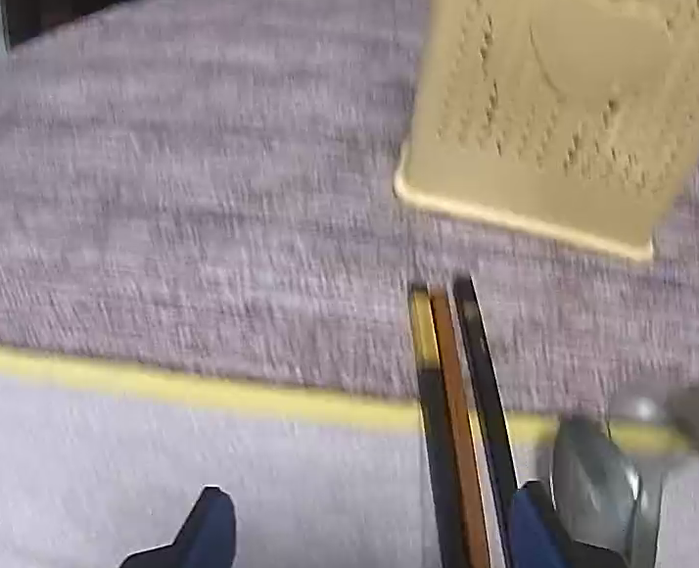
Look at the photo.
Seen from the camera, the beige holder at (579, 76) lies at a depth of 21.9 cm.
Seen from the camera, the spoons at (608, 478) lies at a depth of 16.2 cm.
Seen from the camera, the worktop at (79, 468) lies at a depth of 16.4 cm.
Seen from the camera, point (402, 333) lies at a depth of 22.0 cm.
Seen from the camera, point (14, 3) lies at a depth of 73.1 cm.
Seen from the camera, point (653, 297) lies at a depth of 25.5 cm.
